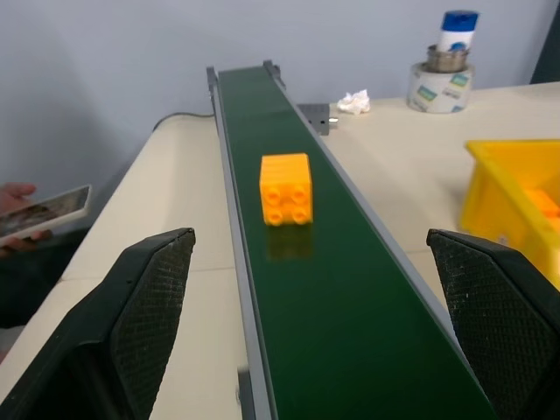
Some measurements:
### How far does the camera sit from the phone near (49, 210)? No need to be exact.
It's roughly 0.46 metres from the lens.

### How far does the camera sit from the spot at (151, 369)? No need to be exact.
It's roughly 0.07 metres from the lens.

### How far does the camera sit from the spot at (365, 320)? No need to be exact.
It's roughly 0.15 metres from the lens.

### How far does the camera sit from the spot at (502, 272)? No need to be exact.
It's roughly 0.07 metres from the lens.

### How far does the camera sit from the spot at (52, 202)? No need to be exact.
It's roughly 0.47 metres from the lens.

### How far does the camera sit from the spot at (550, 255)? No need to be exact.
It's roughly 0.18 metres from the lens.

### Of the two, the spot at (402, 259) and the spot at (409, 192), which one is farther back?
The spot at (409, 192) is deeper.

